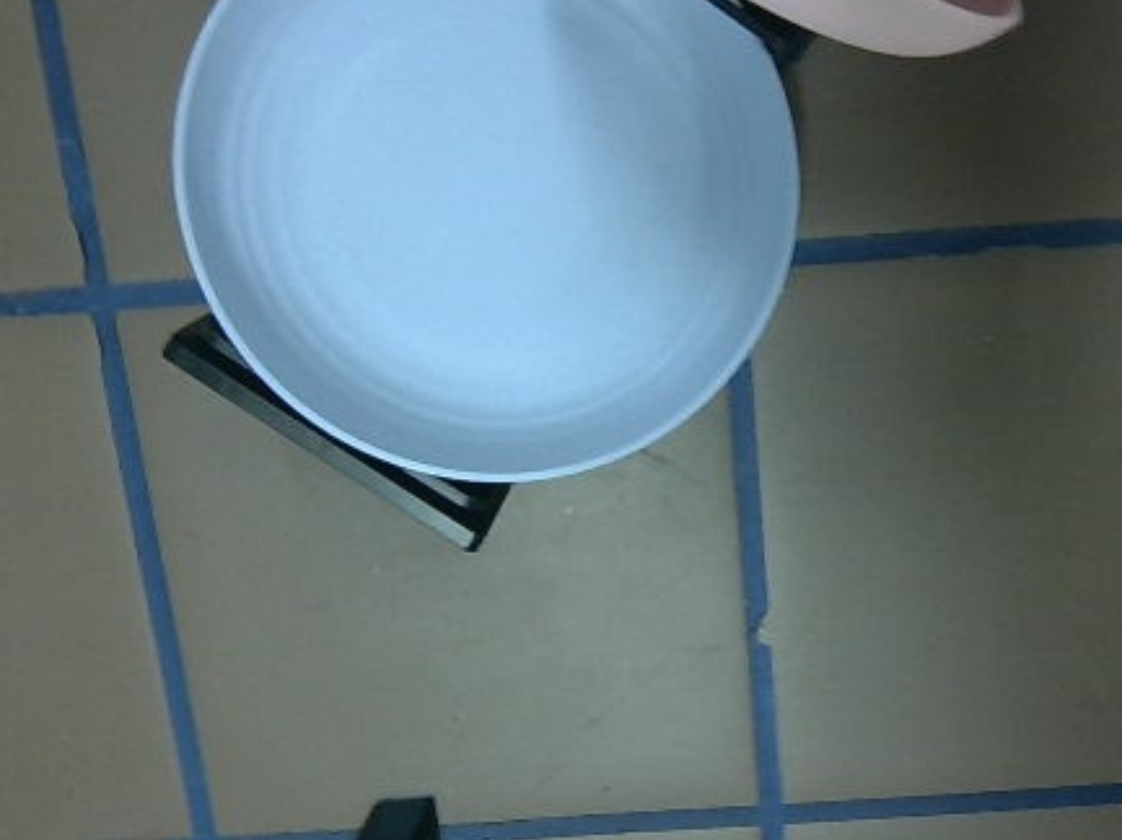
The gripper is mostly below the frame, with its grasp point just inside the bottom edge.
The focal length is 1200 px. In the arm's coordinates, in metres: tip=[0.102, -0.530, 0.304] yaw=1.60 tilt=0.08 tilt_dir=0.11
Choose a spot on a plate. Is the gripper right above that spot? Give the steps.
Plate: pixel (485, 177)
Going straight down, the gripper lands at: (735, 380)
Error right in the image ≈ -0.089 m
Error up in the image ≈ 0.082 m
Image right, in the arm's axes = (cos(yaw), sin(yaw)) = (cos(1.60), sin(1.60)) = (-0.029, 1.000)
Image up, in the arm's axes = (-sin(yaw), cos(yaw)) = (-1.000, -0.029)
Move = error right × image right + error up × image up = -0.089 × (-0.029, 1.000) + 0.082 × (-1.000, -0.029) = (-0.079, -0.091) m
Target = tip + move = (0.102, -0.530) + (-0.079, -0.091) = (0.023, -0.621) m
Length of the move = √((-0.079)² + (-0.091)²) = 0.121 m
Lined up (within 0.02 m)? 0.121 ≥ 0.02, so no
